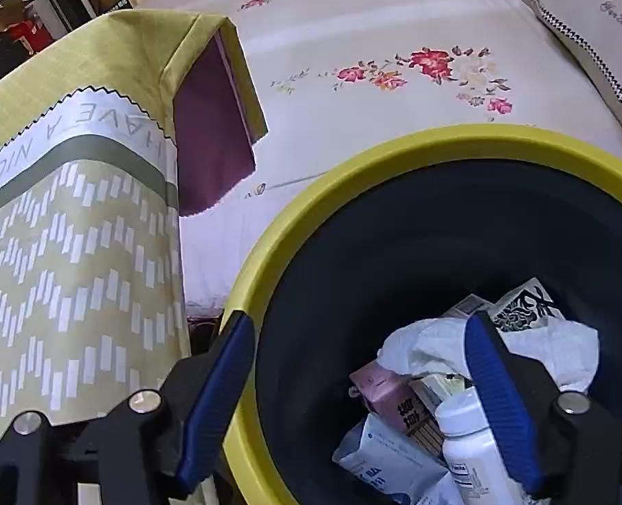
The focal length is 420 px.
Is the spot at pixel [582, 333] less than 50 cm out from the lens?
yes
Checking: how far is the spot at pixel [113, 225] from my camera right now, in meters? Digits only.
0.20
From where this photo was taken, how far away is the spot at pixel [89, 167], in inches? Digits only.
8
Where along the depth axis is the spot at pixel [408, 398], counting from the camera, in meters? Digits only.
0.27
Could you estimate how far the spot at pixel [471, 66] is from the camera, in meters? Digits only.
0.92
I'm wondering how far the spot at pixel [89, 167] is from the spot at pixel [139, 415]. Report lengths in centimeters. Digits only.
18
